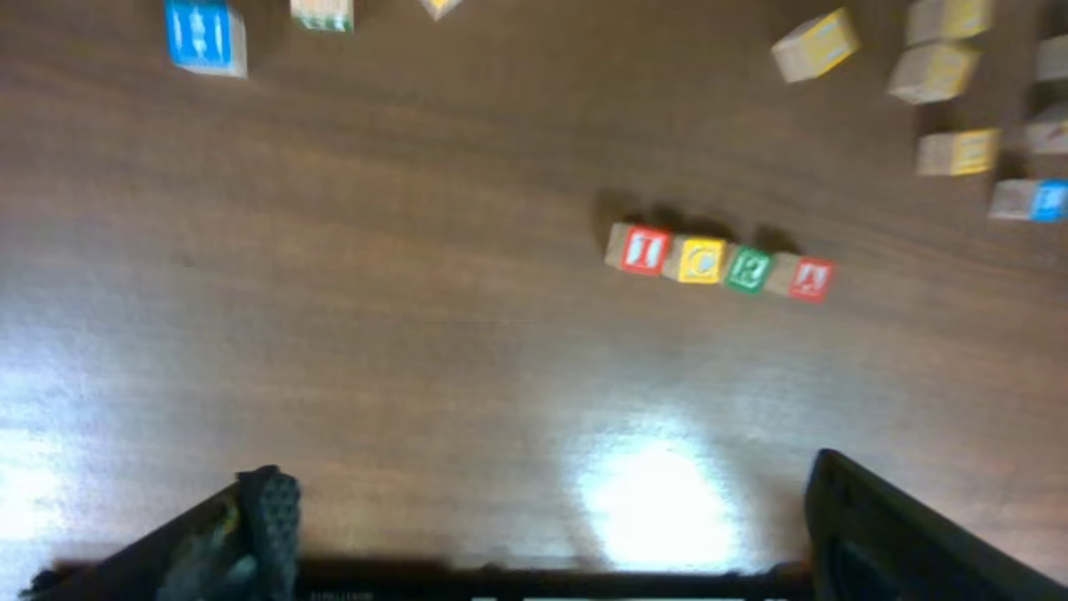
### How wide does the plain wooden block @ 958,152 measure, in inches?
roughly 1.2 in

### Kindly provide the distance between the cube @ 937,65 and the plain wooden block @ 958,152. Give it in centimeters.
roughly 6.9 cm

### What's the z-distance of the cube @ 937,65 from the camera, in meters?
roughly 0.387 m

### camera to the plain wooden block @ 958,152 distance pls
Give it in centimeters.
roughly 40.8 cm

